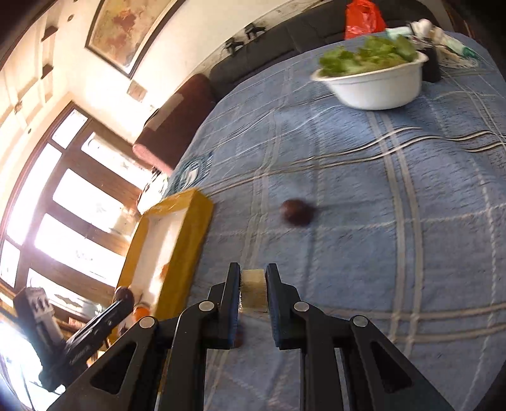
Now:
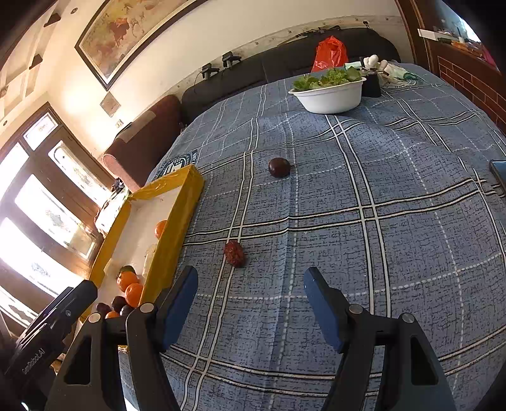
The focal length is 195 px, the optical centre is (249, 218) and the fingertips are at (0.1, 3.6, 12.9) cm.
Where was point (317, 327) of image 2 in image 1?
out of view
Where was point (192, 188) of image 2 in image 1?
[196, 219]
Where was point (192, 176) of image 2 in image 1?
[195, 204]
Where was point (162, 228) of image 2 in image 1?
[165, 270]
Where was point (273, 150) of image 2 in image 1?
[293, 173]
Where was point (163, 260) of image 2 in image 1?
[169, 303]
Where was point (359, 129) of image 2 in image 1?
[422, 150]
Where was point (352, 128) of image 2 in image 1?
[411, 146]
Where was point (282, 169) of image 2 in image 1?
[298, 219]
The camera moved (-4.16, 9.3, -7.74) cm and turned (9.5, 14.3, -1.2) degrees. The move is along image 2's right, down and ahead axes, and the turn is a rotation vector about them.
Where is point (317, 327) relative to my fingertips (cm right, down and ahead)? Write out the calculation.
Same point in image 1: out of view, so can't triangulate
Depth ~ 13.0 cm
Right of the camera ~ 5.4 cm
Down from the camera ~ 8.6 cm
From the fingertips = (right, down, depth) - fingertips = (5.4, 8.6, 13.0) - (0.1, 3.6, 12.9) = (5.3, 5.0, 0.1) cm
Would the fingertips close on that exact spot? no
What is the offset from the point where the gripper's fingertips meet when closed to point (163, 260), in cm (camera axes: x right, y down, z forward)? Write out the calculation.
Same point in image 1: (169, 303)
Lens distortion: too large to triangulate
Depth ~ 22.2 cm
Right of the camera ~ -10.9 cm
Down from the camera ~ 5.3 cm
From the fingertips = (right, down, depth) - fingertips = (-10.9, 5.3, 22.2) - (0.1, 3.6, 12.9) = (-11.0, 1.7, 9.3) cm
Would the fingertips close on that exact spot? no
